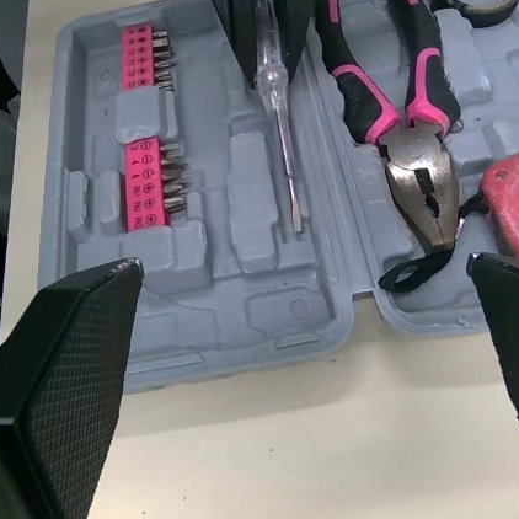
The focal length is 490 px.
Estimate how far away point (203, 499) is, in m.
0.17
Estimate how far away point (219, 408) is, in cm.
17.9
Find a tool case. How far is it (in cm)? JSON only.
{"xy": [241, 294], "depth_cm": 19.3}
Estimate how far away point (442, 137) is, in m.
0.21
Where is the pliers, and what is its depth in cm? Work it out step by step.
Location: (419, 169)
Endpoints: (348, 129), (455, 100)
Apparent size = √((455 - 348)² + (129 - 100)²) = 111 px
Actual size ≈ 4.7 cm
Depth = focal length × actual size / apparent size = 490 × 4.7 / 111 = 20.7 cm
